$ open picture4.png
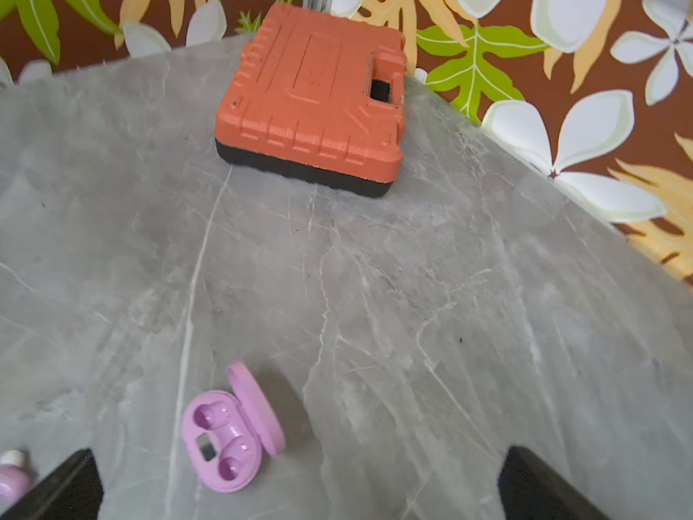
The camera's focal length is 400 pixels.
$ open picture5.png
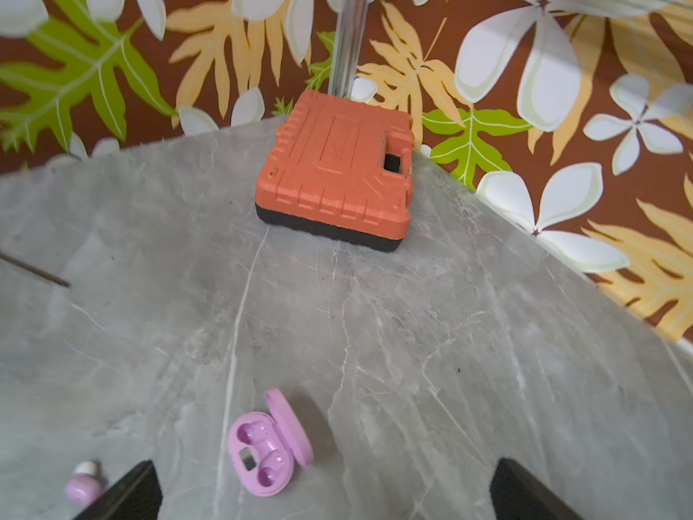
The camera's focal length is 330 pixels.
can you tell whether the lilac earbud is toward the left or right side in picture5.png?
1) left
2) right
1) left
